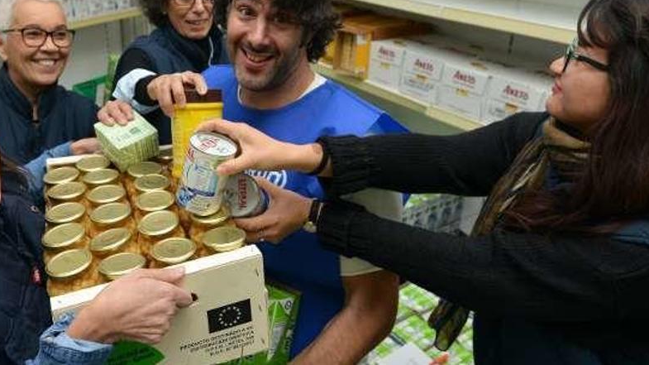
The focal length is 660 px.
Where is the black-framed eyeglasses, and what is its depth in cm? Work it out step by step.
Location: (44, 36)
Edge pixels: (2, 31), (73, 39)
Apparent span = sqrt((73 - 2)**2 + (39 - 31)**2) = 71 px
Physical span ~ 15.3 cm
Distance from the camera = focal length * physical span / apparent span = 660 * 15.3 / 71 = 142.2 cm
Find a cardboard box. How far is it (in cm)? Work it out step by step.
Location: (365, 38)
Edge pixels: (335, 57), (426, 24)
Apparent span = sqrt((426 - 335)**2 + (57 - 24)**2) = 97 px
Physical span ~ 27.1 cm
Distance from the camera = focal length * physical span / apparent span = 660 * 27.1 / 97 = 184.4 cm
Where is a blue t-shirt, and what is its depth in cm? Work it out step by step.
Location: (304, 245)
Edge pixels: (300, 99), (308, 345)
Apparent span = sqrt((308 - 300)**2 + (345 - 99)**2) = 246 px
Physical span ~ 36.7 cm
Distance from the camera = focal length * physical span / apparent span = 660 * 36.7 / 246 = 98.5 cm
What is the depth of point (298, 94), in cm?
101.9
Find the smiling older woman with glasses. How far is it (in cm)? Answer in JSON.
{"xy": [173, 36], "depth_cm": 157.0}
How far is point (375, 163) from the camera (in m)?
0.885
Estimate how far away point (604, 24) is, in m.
0.754
